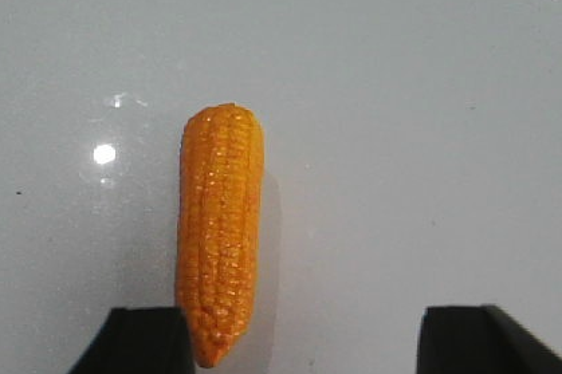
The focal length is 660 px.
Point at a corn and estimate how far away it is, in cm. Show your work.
Location: (220, 229)
Edge pixels: (214, 366), (224, 105)
Apparent span = sqrt((224 - 214)**2 + (366 - 105)**2) = 261 px
True span ~ 13.4 cm
Depth = focal length * true span / apparent span = 660 * 13.4 / 261 = 33.9 cm
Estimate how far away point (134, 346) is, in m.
0.100
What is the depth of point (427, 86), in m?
0.420
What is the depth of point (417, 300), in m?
0.352
